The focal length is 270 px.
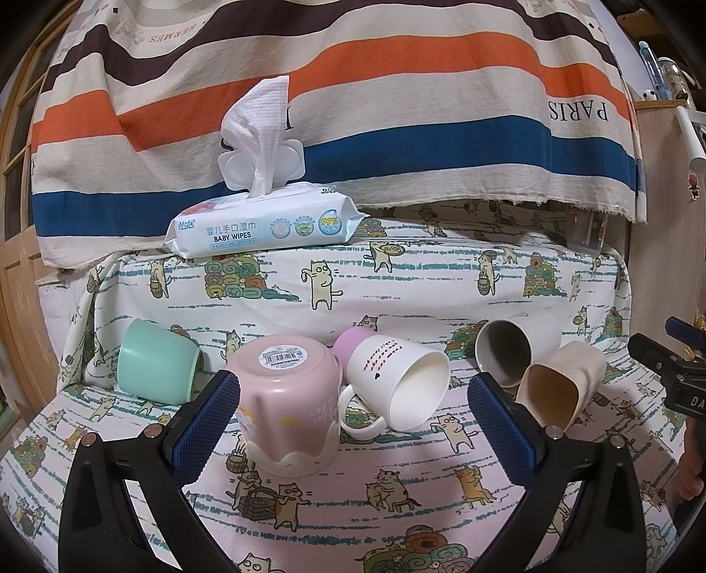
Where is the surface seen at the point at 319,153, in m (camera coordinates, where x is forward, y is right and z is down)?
(0.319, -0.042, -0.185)

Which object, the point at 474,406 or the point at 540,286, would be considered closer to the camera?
the point at 474,406

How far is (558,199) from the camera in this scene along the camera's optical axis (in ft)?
1.070

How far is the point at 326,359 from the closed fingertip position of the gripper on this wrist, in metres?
0.056

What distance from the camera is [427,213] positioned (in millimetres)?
436

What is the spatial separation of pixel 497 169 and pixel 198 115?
0.377m

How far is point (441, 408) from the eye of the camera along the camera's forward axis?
0.817 ft

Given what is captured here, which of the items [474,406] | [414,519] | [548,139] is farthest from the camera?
[548,139]

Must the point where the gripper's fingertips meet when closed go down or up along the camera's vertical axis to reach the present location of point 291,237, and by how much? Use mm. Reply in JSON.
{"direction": "up", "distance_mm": 92}

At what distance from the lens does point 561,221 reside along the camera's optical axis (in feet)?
1.481

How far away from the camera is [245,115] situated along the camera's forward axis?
22.1 cm

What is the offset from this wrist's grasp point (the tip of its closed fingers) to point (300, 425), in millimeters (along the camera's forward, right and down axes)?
(28, -32, 49)

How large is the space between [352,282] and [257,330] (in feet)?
0.388

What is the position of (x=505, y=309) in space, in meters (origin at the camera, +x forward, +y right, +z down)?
(0.308, 0.198, 0.019)

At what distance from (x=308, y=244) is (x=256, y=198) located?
79mm

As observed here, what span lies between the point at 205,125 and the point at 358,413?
1.247ft

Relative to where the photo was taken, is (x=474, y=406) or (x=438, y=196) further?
(x=438, y=196)

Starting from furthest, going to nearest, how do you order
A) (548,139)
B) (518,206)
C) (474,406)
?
(518,206) → (548,139) → (474,406)

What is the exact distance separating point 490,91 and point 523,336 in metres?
0.326

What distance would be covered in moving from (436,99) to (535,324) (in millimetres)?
304

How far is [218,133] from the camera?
269 mm

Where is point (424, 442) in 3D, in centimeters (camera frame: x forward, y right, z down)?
(20.7, 6.4, 13.0)

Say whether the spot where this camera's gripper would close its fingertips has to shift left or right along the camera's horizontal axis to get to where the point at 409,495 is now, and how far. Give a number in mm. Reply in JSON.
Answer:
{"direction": "right", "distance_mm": 42}

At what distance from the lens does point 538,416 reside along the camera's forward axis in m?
0.213

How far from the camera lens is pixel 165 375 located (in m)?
0.228

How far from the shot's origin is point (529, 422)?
0.065 m

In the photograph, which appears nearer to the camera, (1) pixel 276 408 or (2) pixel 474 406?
(2) pixel 474 406
